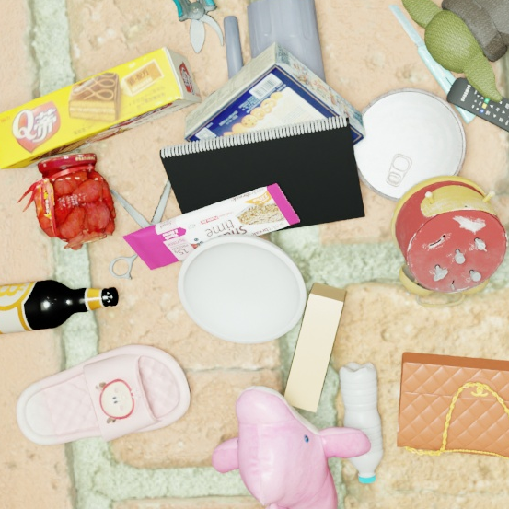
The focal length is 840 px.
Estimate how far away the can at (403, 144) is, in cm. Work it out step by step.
Edges: (353, 147), (466, 147)
Physical span ≈ 12.9 cm
Span in pixels = 466 - 353 = 113 px
Depth = focal length · physical span / span in pixels = 840 · 12.9 / 113 = 95.9 cm
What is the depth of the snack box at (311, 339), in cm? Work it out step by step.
Edges: (328, 285), (298, 408)
Physical span ≈ 14.6 cm
Span in pixels = √((328 - 298)² + (408 - 285)²) = 127 px
Depth = focal length · physical span / span in pixels = 840 · 14.6 / 127 = 96.6 cm
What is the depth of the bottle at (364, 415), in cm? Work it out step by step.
Edges: (356, 363), (367, 483)
Physical span ≈ 14.2 cm
Span in pixels = √((367 - 356)² + (483 - 363)²) = 121 px
Depth = focal length · physical span / span in pixels = 840 · 14.2 / 121 = 98.6 cm
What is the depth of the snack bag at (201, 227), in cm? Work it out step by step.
Edges: (136, 252), (288, 201)
Physical span ≈ 18.6 cm
Span in pixels = √((288 - 136)² + (252 - 201)²) = 160 px
Depth = focal length · physical span / span in pixels = 840 · 18.6 / 160 = 97.7 cm
